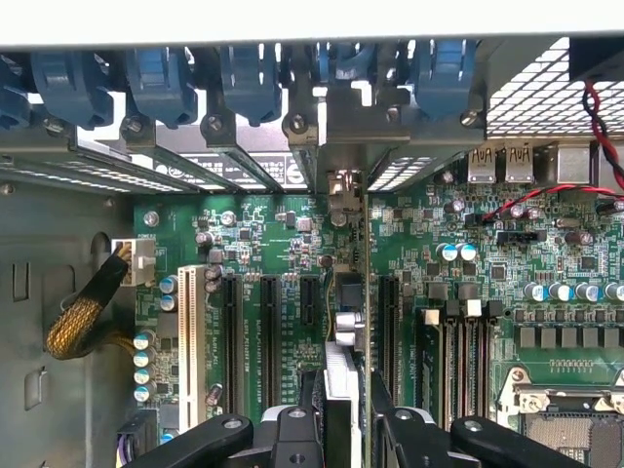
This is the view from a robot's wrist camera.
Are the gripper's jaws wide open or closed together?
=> They look nearly closed, with only a narrow gap between them around a light-coloured part.
Need the farther of the blue latches at (x=155, y=79) and pixel (x=379, y=251) from the camera.
=> Pixel (x=379, y=251).
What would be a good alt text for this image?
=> A robot gripper reaches into an open computer case over a green circuit board with card slots.
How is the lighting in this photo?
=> The scene is brightly lit, with the strip along the top washed out to white.
